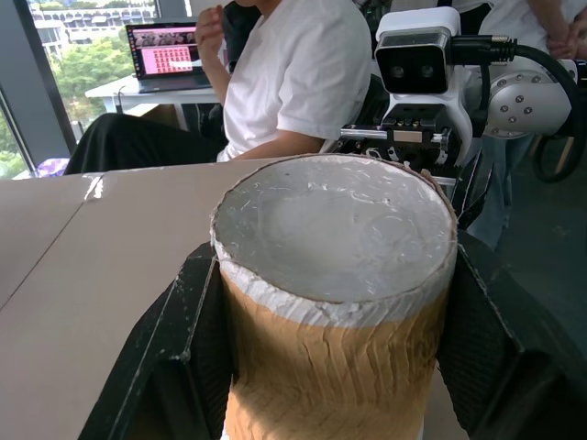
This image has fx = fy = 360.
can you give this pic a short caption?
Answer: gripper holding a tan and white cylinder
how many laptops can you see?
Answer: just one
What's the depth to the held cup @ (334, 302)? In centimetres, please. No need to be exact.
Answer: 6
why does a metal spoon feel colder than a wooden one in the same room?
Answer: metal conducts heat away from your hand faster than wood does.
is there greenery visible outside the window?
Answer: yes, there is
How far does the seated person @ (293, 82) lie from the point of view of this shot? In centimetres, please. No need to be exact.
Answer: 78
